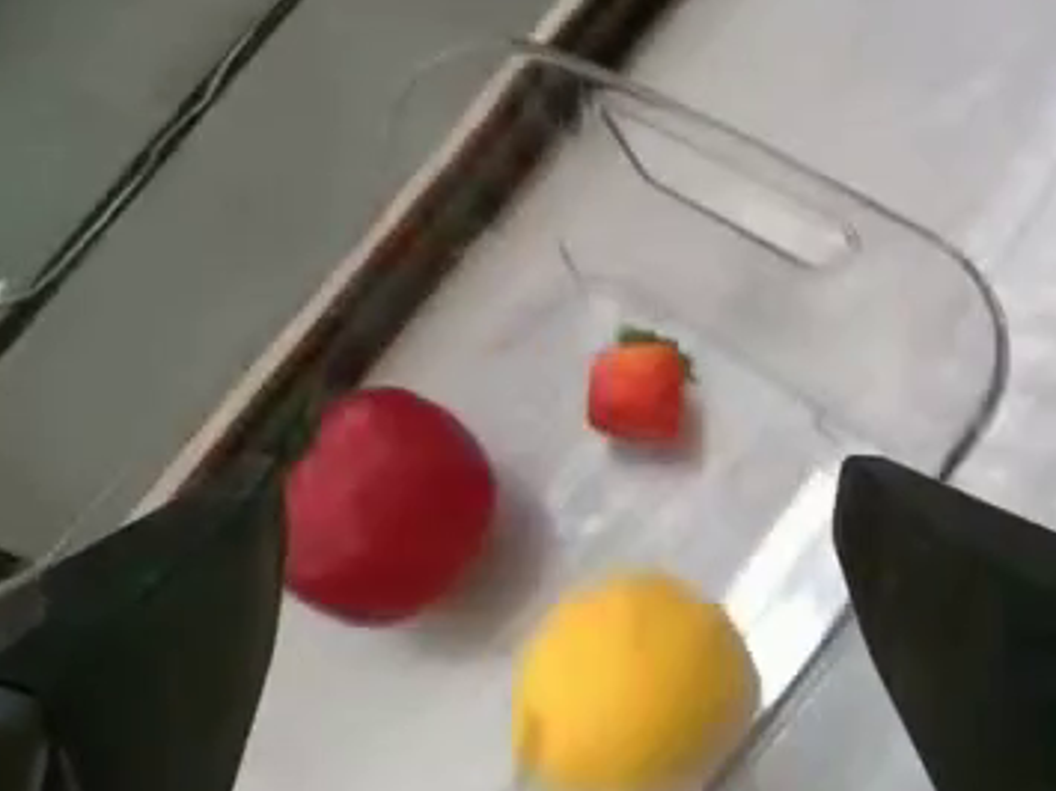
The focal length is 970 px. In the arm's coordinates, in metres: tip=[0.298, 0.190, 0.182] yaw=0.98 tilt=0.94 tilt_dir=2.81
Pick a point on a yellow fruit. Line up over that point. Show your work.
Yellow fruit: at (635, 682)
Spot straight below the gripper: (739, 743)
Offset right in the picture ≈ -0.022 m
Offset up in the picture ≈ 0.013 m
Picture right, in the arm's axes = (cos(yaw), sin(yaw)) = (cos(0.98), sin(0.98)) = (0.557, 0.830)
Picture up, in the arm's axes = (-sin(yaw), cos(yaw)) = (-0.830, 0.557)
Move = offset right · picture right + offset up · picture up = -0.022 · (0.557, 0.830) + 0.013 · (-0.830, 0.557) = (-0.023, -0.011) m
Goal = tip + move = (0.298, 0.190) + (-0.023, -0.011) = (0.275, 0.179) m
Distance to move = √((-0.023)² + (-0.011)²) = 0.025 m
Lined up before moving (within 0.02 m)? 0.025 ≥ 0.02, so no
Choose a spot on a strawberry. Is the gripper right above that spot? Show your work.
Strawberry: at (635, 385)
Spot straight below the gripper: (739, 743)
Offset right in the picture ≈ -0.017 m
Offset up in the picture ≈ 0.106 m
Picture right, in the arm's axes = (cos(yaw), sin(yaw)) = (cos(0.98), sin(0.98)) = (0.557, 0.830)
Picture up, in the arm's axes = (-sin(yaw), cos(yaw)) = (-0.830, 0.557)
Move = offset right · picture right + offset up · picture up = -0.017 · (0.557, 0.830) + 0.106 · (-0.830, 0.557) = (-0.097, 0.045) m
Goal = tip + move = (0.298, 0.190) + (-0.097, 0.045) = (0.201, 0.235) m
Distance to move = √((-0.097)² + 0.045²) = 0.107 m
Lined up (within 0.02 m)? 0.107 ≥ 0.02, so no
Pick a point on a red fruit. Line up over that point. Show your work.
Red fruit: at (391, 501)
Spot straight below the gripper: (739, 743)
Offset right in the picture ≈ -0.089 m
Offset up in the picture ≈ 0.068 m
Picture right, in the arm's axes = (cos(yaw), sin(yaw)) = (cos(0.98), sin(0.98)) = (0.557, 0.830)
Picture up, in the arm's axes = (-sin(yaw), cos(yaw)) = (-0.830, 0.557)
Move = offset right · picture right + offset up · picture up = -0.089 · (0.557, 0.830) + 0.068 · (-0.830, 0.557) = (-0.106, -0.036) m
Goal = tip + move = (0.298, 0.190) + (-0.106, -0.036) = (0.192, 0.154) m
Distance to move = √((-0.106)² + (-0.036)²) = 0.112 m
Lined up before moving (within 0.02 m)? 0.112 ≥ 0.02, so no
